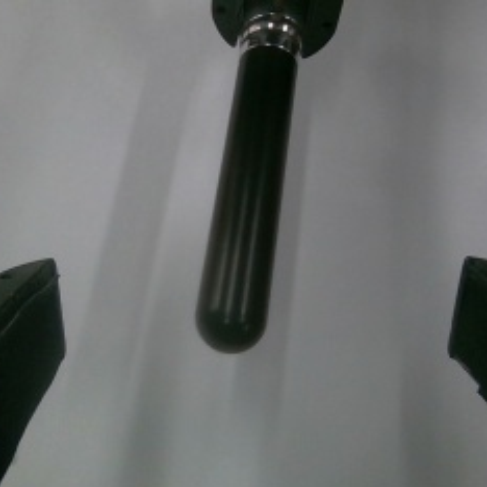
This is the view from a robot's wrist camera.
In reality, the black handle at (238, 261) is 1.5 cm wide.
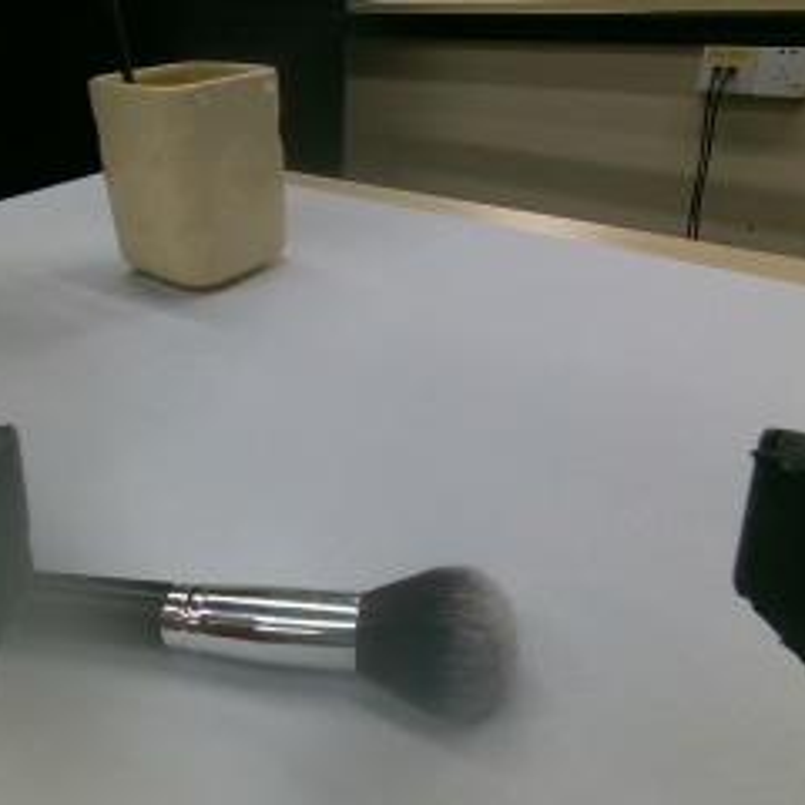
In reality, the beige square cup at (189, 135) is 9.7 cm wide.
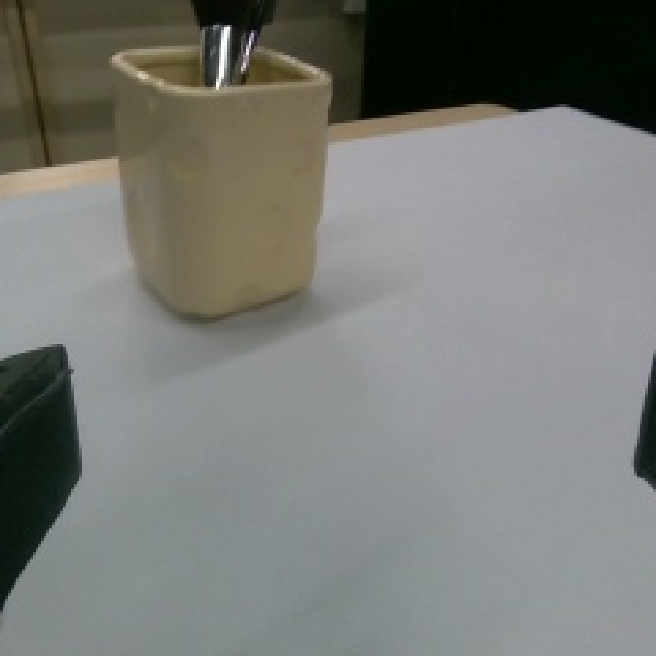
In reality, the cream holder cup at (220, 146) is 9.5 cm wide.
